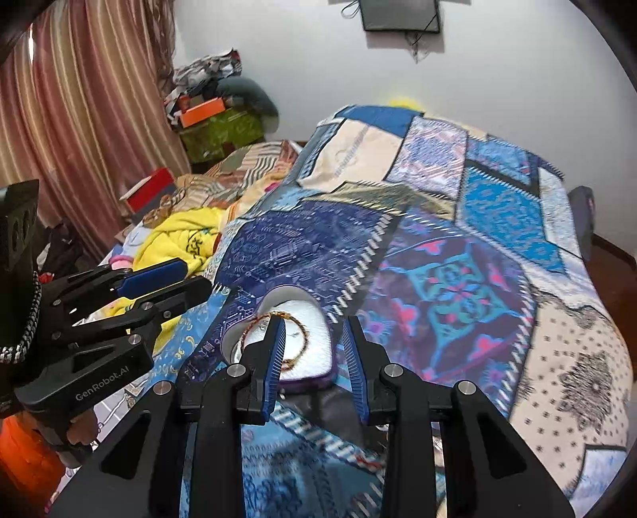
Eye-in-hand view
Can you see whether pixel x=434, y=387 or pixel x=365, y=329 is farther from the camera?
Pixel x=365, y=329.
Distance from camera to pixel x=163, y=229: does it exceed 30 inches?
Nope.
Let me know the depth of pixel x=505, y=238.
Approximately 13.4 inches.
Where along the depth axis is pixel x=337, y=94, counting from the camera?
Approximately 48.2 inches.
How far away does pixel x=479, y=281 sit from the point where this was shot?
Approximately 8.8 inches.
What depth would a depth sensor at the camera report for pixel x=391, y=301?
Approximately 9.4 inches.
